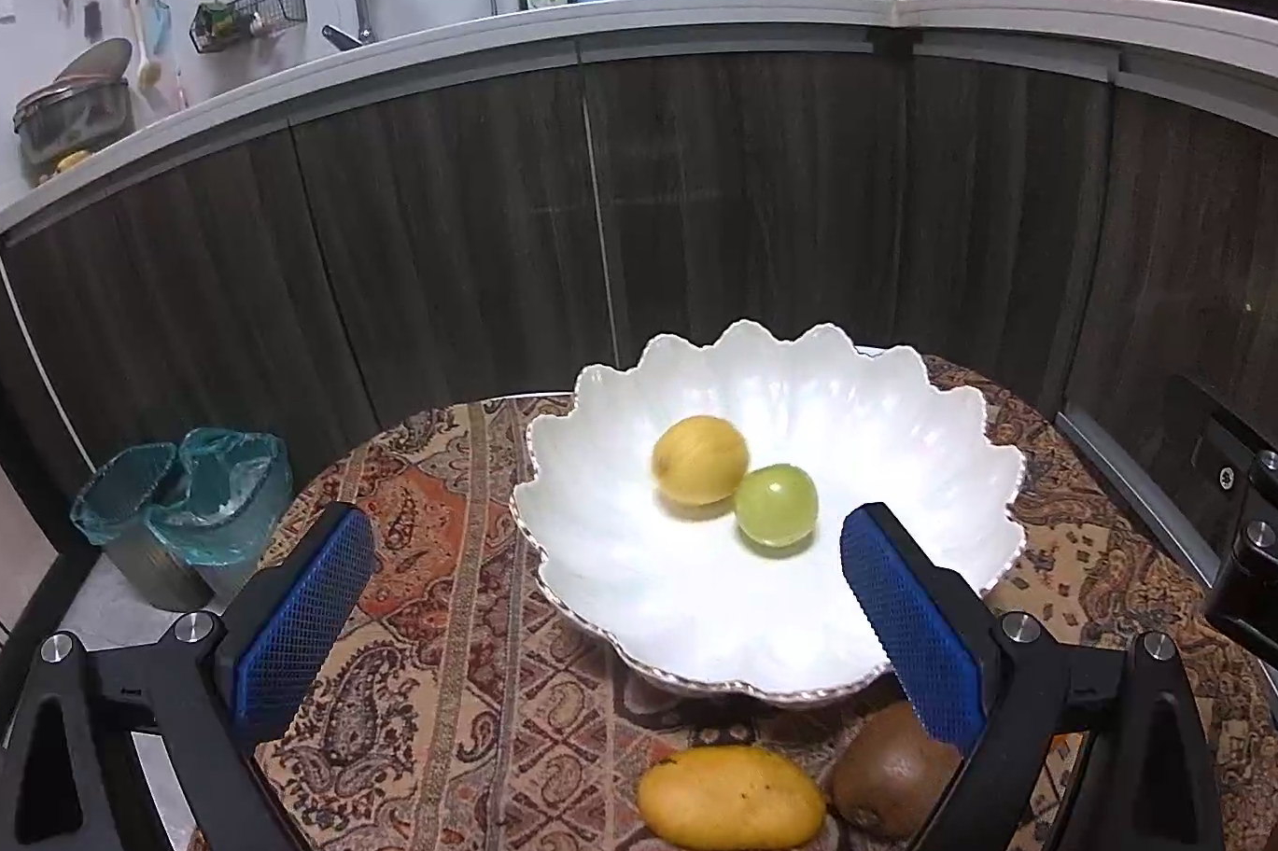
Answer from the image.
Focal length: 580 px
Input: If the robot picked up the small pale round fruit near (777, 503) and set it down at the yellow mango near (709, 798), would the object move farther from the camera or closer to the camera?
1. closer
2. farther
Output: 1
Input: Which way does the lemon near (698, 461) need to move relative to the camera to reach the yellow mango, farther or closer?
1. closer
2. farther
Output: 1
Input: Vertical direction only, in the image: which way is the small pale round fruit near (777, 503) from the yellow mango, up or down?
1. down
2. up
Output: 2
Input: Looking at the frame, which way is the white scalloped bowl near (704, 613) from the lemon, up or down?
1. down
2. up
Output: 1
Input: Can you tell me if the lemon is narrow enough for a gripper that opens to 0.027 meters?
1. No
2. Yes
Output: 1
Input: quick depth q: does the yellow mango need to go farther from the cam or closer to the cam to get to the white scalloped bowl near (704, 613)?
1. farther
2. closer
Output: 1
